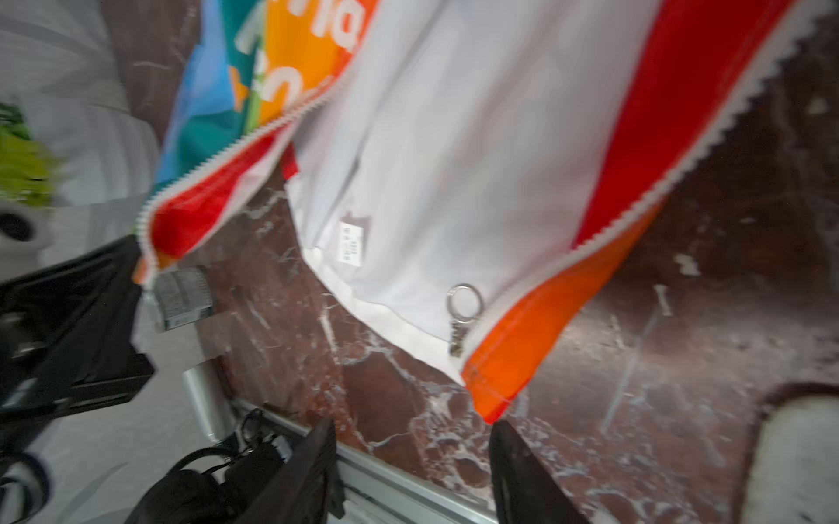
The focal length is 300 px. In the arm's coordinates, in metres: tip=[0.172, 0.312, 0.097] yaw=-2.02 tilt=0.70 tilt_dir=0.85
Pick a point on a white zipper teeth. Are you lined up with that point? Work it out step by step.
White zipper teeth: pixel (738, 104)
Where the gripper would land if lowered vertically: (496, 336)
Offset right in the image ≈ 0.060 m
Offset up in the image ≈ 0.089 m
Image right, in the arm's axes = (cos(yaw), sin(yaw)) = (cos(-2.02), sin(-2.02)) = (-0.434, -0.901)
Image up, in the arm's axes = (-sin(yaw), cos(yaw)) = (0.901, -0.434)
Move = offset right · image right + offset up · image up = 0.060 · (-0.434, -0.901) + 0.089 · (0.901, -0.434) = (0.054, -0.093) m
Target = tip + move = (0.172, 0.312) + (0.054, -0.093) = (0.226, 0.219) m
Distance to move = √(0.054² + (-0.093)²) = 0.108 m
Lined up (within 0.02 m)? 0.108 ≥ 0.02, so no
